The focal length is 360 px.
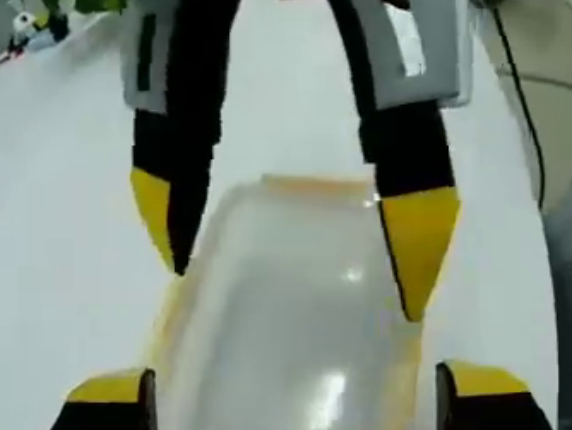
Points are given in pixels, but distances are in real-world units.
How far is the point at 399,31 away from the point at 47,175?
1.315ft

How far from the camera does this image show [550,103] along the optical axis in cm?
143.5

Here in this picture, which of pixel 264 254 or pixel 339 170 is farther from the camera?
pixel 339 170

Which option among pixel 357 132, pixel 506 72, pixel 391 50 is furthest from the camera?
pixel 506 72

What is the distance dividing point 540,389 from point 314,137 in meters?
0.271

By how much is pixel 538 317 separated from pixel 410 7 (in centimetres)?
22.1

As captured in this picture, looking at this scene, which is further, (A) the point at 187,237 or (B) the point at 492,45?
(B) the point at 492,45

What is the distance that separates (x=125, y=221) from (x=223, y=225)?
0.294 feet

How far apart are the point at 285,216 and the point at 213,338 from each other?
0.104 m

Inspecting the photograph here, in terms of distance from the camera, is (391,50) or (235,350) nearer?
(391,50)

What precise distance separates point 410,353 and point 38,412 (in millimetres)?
264

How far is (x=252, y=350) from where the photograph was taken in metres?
0.214

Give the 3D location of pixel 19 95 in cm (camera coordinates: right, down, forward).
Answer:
(-49.1, -21.4, 50.8)

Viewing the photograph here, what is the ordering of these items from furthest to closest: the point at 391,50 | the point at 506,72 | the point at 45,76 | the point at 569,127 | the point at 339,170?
the point at 506,72 > the point at 569,127 > the point at 45,76 > the point at 339,170 > the point at 391,50

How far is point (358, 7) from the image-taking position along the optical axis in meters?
0.077

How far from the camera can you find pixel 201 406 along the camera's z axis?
0.195m

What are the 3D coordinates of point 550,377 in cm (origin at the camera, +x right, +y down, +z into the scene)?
(16.8, 10.6, 16.9)

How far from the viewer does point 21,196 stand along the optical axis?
333 millimetres

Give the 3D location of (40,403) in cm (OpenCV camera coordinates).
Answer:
(-18.2, 14.1, 19.6)

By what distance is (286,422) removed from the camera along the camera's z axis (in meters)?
0.185

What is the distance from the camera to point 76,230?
0.954 feet

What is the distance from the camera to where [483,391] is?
0.254 feet

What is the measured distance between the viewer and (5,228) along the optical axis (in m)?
0.305
